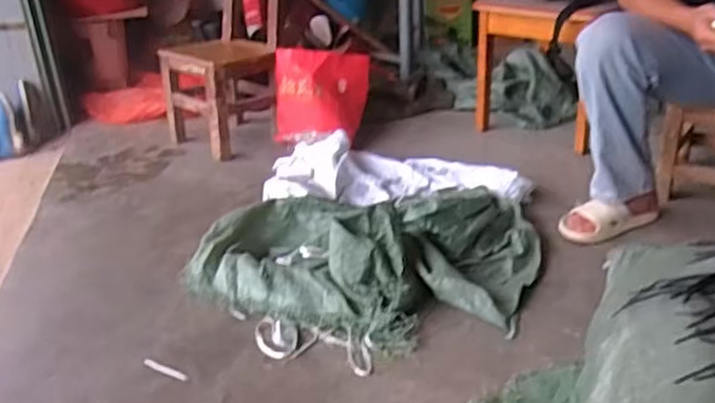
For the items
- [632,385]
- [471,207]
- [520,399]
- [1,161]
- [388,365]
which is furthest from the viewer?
[1,161]

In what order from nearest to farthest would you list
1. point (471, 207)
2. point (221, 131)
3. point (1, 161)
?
point (471, 207) < point (221, 131) < point (1, 161)

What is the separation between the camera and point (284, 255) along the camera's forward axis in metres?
1.673

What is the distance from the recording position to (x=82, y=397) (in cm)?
130.1

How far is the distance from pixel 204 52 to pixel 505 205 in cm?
121.2

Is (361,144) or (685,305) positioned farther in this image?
(361,144)

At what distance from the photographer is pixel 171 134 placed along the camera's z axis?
2629mm

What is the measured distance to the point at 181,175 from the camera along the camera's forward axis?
2.295m

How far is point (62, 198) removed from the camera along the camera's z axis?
7.324ft

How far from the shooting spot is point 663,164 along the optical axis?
1.925m

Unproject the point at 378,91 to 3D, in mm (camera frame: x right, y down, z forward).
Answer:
(83, -443, 2808)

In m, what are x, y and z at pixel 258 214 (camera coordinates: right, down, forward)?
(-0.243, 0.033, 1.726)

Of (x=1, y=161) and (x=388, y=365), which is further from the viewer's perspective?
(x=1, y=161)

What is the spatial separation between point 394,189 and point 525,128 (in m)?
0.812

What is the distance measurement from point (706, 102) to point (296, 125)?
126.0 cm

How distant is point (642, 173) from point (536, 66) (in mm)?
1056

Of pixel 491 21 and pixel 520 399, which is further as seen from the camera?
pixel 491 21

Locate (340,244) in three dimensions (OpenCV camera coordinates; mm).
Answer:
(-35, 87, 1422)

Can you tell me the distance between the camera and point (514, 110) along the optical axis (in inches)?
107.97

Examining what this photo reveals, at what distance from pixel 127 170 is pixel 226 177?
37.1 centimetres

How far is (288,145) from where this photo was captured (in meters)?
2.391

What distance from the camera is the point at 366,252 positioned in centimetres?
143.1

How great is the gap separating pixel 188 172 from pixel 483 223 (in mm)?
1064
